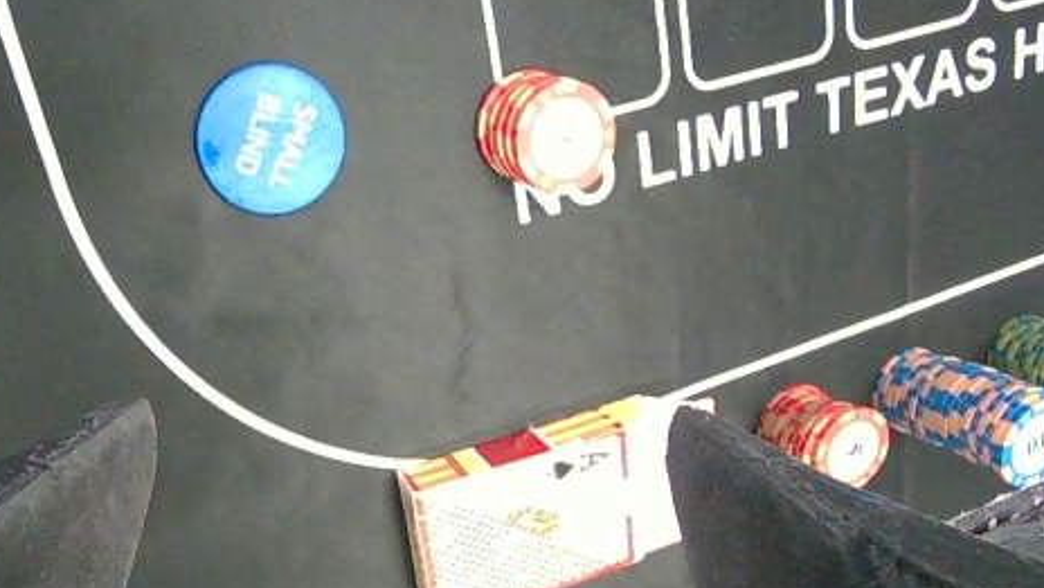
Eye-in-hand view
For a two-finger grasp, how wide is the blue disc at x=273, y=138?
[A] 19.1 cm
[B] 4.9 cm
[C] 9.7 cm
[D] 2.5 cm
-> B
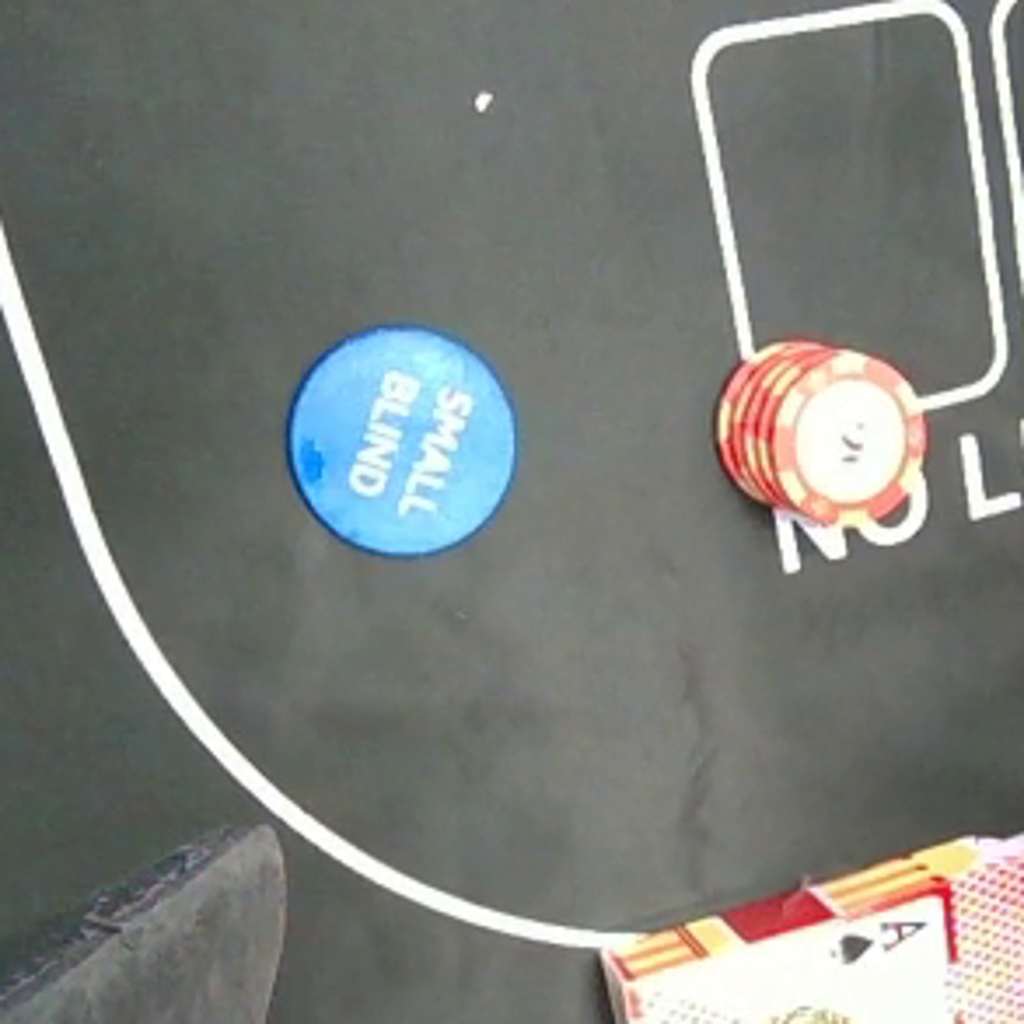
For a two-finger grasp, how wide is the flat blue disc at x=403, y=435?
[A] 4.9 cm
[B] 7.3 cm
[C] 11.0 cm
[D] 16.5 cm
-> A
